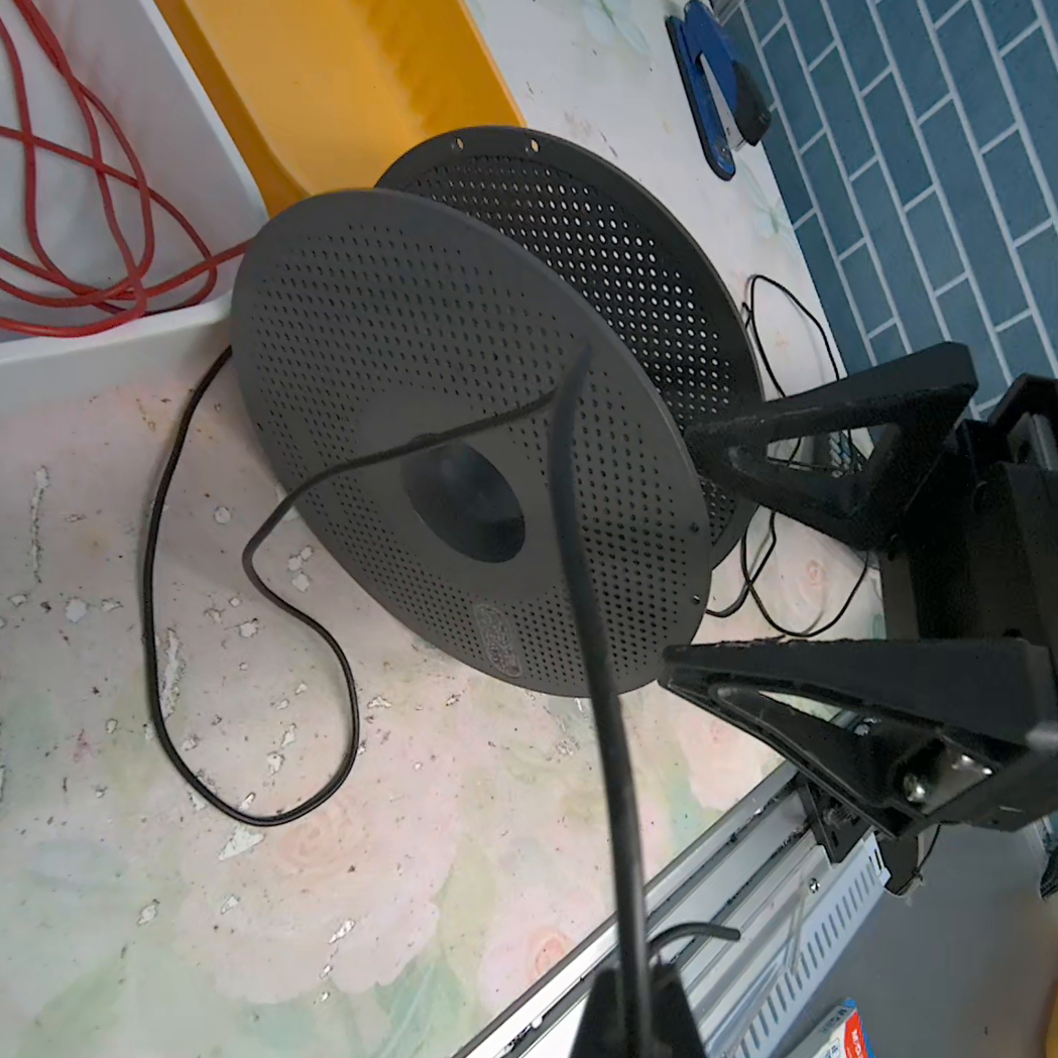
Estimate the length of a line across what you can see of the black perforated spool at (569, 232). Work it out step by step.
Physical size ≈ 13.6 cm
Opposite edges: (446, 134), (759, 384)
Apparent size = sqrt((759 - 446)^2 + (384 - 134)^2) = 401 px
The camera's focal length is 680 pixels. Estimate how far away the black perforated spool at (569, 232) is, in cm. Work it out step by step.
Distance = focal length * physical size / apparent size = 680 * 13.6 / 401 = 23.1 cm
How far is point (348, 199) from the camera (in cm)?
19.2
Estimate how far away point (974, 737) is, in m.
0.142
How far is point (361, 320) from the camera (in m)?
0.217
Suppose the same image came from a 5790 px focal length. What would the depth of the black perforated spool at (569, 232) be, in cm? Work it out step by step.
Distance = focal length * physical size / apparent size = 5790 * 13.6 / 401 = 196.4 cm
